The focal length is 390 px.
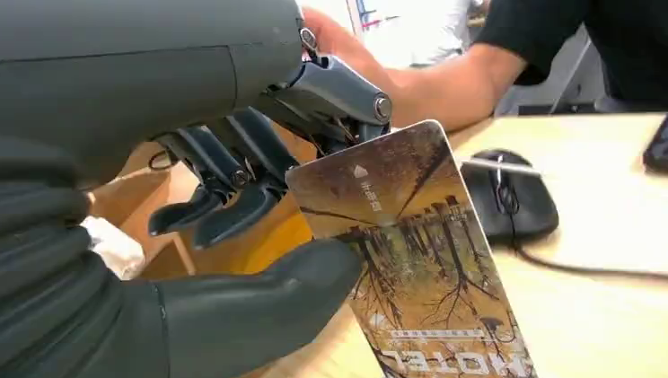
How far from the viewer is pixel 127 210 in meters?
0.32

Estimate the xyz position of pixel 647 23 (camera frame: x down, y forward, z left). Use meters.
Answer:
(-0.212, 0.463, -0.403)

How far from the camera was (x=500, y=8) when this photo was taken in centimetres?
49.7

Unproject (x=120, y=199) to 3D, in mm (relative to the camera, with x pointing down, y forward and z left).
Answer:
(8, 312, 168)

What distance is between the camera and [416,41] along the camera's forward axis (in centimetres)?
213.1

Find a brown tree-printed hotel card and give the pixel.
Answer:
[410,266]

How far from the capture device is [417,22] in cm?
212.0

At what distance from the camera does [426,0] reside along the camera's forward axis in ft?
6.84

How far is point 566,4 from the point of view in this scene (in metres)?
0.47

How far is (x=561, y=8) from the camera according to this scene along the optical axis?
47.5 cm

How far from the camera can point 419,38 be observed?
2117mm
